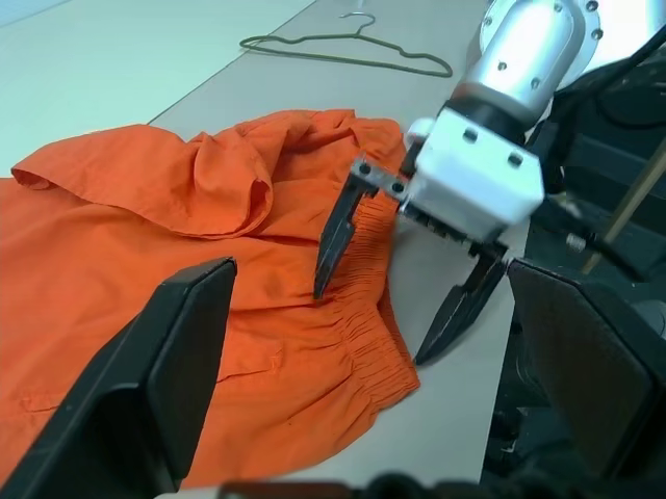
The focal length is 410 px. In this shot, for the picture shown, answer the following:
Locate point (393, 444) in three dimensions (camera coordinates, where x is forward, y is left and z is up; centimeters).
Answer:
(22.5, -3.4, -10.8)

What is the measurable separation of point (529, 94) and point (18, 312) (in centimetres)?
33.9

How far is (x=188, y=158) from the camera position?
33.9 centimetres

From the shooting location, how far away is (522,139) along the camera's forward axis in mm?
215

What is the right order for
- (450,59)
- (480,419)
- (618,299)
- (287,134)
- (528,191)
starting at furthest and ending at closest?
(450,59) → (287,134) → (480,419) → (528,191) → (618,299)

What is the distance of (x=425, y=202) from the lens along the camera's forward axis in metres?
0.186

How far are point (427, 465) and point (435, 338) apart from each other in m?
0.068

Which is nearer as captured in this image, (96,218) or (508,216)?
(508,216)

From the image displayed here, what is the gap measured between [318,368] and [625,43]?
24.7 centimetres

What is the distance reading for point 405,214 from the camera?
20.6cm

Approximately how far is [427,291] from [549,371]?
0.205 m

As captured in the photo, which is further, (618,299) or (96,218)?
(96,218)

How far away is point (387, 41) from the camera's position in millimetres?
577

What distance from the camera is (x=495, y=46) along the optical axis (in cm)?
20.9

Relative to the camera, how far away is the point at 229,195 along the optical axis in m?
0.299

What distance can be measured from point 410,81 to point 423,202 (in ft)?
1.188

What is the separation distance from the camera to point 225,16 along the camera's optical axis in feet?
2.101

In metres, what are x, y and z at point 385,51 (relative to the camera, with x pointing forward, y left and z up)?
(0.554, -0.072, 0.267)

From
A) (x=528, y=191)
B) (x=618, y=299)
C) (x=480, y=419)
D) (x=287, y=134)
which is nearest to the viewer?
(x=618, y=299)

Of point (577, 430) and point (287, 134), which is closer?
point (577, 430)

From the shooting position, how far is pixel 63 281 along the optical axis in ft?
0.955

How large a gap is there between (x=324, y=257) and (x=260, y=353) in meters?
0.069

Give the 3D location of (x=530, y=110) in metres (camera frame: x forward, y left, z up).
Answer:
(0.203, -0.098, 0.069)
